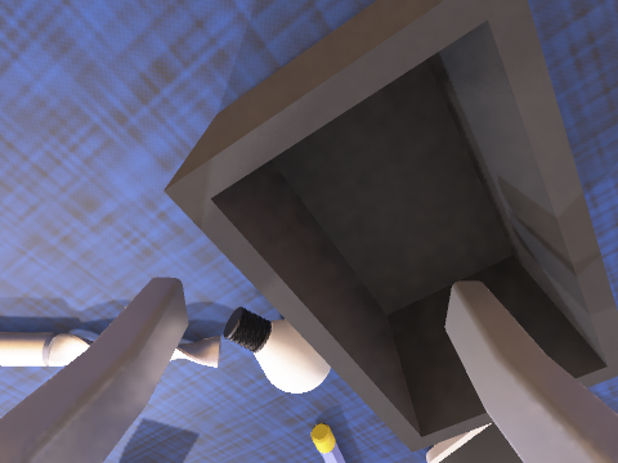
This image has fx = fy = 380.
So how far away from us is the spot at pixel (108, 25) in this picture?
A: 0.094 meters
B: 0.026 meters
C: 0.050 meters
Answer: A
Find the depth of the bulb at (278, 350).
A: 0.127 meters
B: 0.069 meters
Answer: A
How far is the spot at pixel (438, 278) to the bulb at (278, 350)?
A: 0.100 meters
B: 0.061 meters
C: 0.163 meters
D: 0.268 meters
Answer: B
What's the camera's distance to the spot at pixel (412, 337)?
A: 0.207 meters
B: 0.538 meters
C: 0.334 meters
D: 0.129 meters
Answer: D
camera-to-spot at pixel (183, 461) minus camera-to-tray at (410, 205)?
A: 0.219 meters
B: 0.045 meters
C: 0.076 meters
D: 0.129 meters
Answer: C
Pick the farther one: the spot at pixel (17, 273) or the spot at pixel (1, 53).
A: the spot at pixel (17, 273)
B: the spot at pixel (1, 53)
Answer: A
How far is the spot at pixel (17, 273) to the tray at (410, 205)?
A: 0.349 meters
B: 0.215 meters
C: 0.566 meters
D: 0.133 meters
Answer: D
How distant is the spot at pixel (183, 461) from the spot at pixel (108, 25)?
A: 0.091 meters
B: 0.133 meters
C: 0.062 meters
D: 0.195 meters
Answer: D
